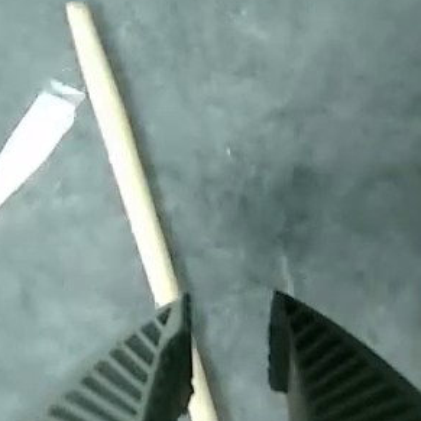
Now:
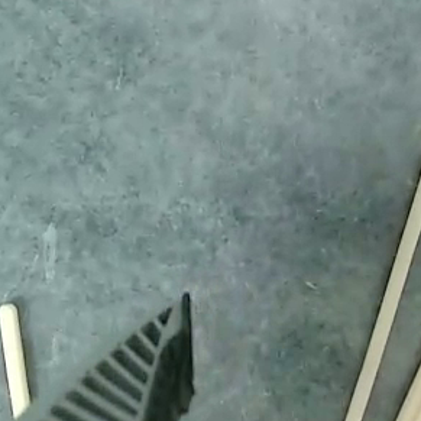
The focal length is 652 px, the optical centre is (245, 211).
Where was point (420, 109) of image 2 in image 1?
out of view
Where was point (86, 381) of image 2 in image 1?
on the gripper
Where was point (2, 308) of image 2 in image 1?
out of view
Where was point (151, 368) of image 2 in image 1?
on the gripper
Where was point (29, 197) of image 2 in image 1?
out of view
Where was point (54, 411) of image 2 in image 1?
on the gripper
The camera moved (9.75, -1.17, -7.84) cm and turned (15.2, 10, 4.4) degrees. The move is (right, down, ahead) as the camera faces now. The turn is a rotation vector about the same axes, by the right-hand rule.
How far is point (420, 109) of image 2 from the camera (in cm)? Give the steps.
Match in image 1: out of view, so can't triangulate
Depth ≈ 24.0 cm
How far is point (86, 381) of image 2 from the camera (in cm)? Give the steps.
Match in image 1: it moves with the camera, so can't triangulate
Depth ≈ 10.0 cm
